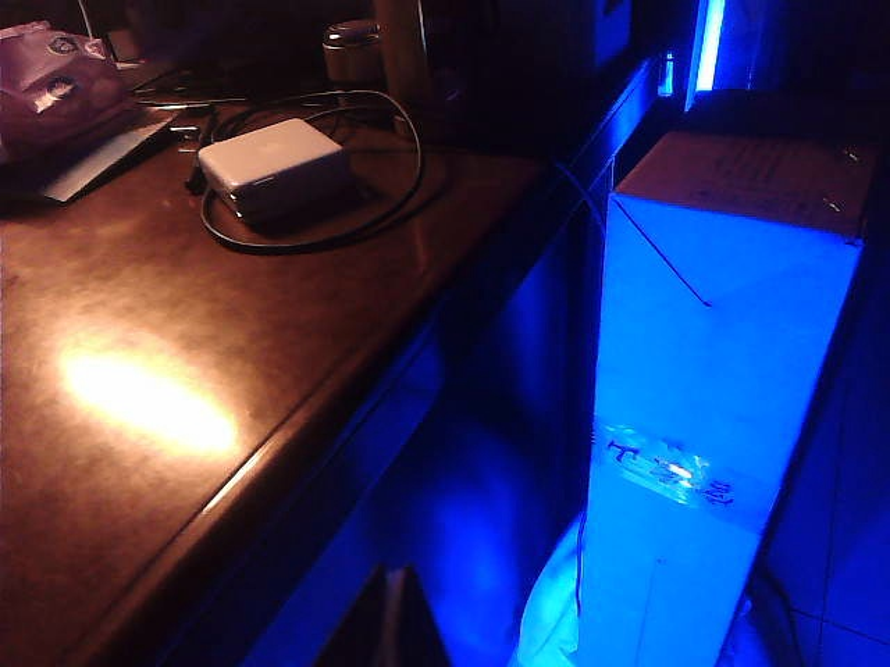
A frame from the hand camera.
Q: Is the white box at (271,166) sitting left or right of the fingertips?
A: left
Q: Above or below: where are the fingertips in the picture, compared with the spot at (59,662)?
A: Above
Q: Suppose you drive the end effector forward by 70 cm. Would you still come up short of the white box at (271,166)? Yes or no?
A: No
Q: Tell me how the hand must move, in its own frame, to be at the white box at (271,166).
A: Left 11.3 cm, down 3.9 cm and forward 33.2 cm
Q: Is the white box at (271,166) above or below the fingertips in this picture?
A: Above
